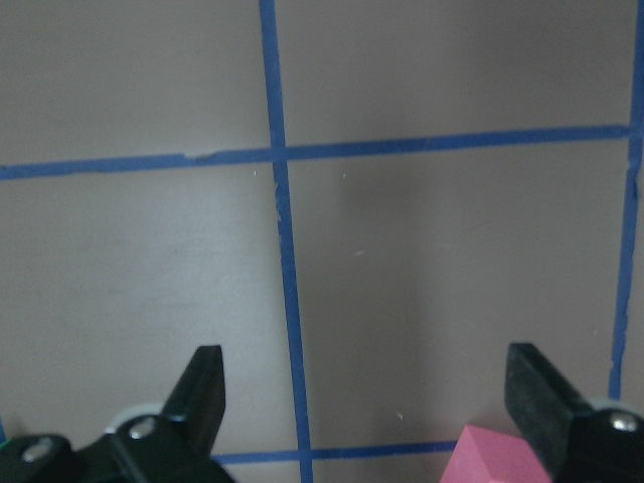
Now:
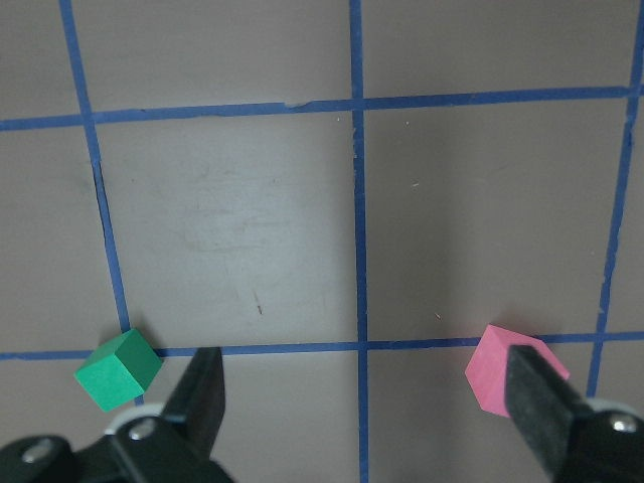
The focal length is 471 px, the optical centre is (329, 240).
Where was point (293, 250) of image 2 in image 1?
[207, 338]
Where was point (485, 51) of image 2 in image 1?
[441, 82]
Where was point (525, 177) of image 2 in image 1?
[502, 240]
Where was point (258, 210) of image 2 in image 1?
[158, 289]
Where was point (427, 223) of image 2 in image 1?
[377, 301]
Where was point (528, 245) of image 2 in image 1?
[510, 325]
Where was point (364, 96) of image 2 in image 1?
[287, 143]
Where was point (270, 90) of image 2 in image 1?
[163, 137]
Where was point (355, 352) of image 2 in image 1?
[296, 463]
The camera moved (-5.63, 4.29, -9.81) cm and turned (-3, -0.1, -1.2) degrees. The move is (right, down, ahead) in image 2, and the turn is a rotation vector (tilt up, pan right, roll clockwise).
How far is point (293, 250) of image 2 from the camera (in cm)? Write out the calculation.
In image 1: (207, 338)
Lens distortion: small
Corrected for the turn = (207, 338) rotated by (3, 0.1, 1.2) degrees = (207, 310)
Parallax in x = 207 - 293 = -86 px
Pixels from centre = 207 - 329 = -122 px
Depth = (focal length * move right - pixels from centre * move ahead) / parallax = (471 * (-5.63) - (-122) * (-9.81)) / (-86) = (-2651.73 - 1196.82) / (-86) = -3848.55 / (-86) = 44.8 cm
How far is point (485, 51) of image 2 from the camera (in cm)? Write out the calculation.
In image 1: (441, 82)
Lens distortion: small
Corrected for the turn = (441, 82) rotated by (3, 0.1, 1.2) degrees = (448, 56)
Parallax in x = 448 - 485 = -37 px
Pixels from centre = 448 - 329 = 119 px
Depth = (focal length * move right - pixels from centre * move ahead) / parallax = (471 * (-5.63) - 119 * (-9.81)) / (-37) = (-2651.73 - (-1167.39)) / (-37) = -1484.34 / (-37) = 40.1 cm
